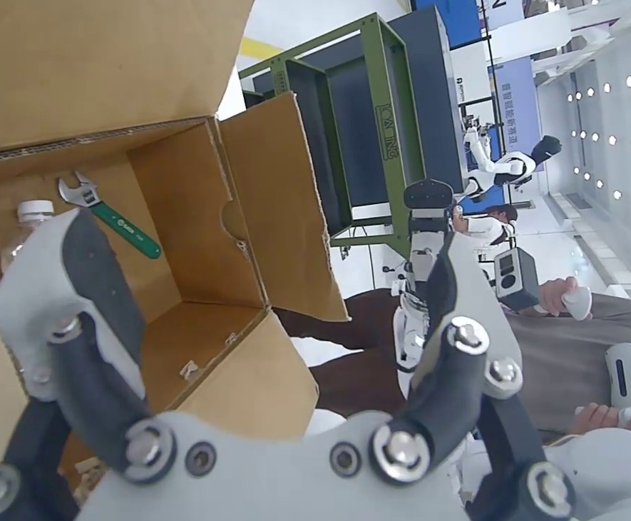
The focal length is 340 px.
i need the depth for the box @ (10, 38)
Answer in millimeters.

Approximately 137 mm.

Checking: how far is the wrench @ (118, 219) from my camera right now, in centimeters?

Approximately 38 cm.

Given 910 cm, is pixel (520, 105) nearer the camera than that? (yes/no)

Yes.

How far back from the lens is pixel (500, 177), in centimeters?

Approximately 328 cm.

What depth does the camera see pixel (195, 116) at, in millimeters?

Approximately 315 mm.

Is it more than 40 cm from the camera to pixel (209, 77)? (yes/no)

No.

